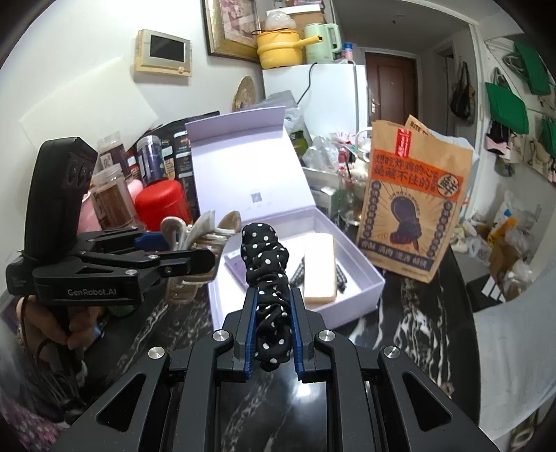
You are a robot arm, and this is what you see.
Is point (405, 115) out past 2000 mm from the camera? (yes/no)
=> Yes
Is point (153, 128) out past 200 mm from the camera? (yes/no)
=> Yes
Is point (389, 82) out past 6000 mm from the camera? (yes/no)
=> No
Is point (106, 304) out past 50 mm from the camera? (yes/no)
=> Yes
